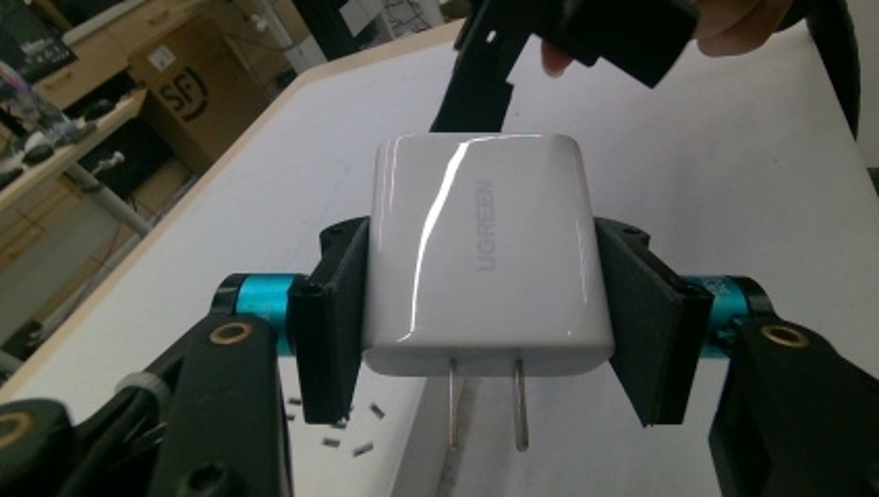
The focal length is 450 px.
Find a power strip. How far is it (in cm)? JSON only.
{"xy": [374, 456], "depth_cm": 14.9}
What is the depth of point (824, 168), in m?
0.192
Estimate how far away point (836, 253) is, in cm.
16.5
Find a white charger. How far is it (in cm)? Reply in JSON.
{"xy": [486, 301], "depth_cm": 7.8}
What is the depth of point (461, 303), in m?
0.078
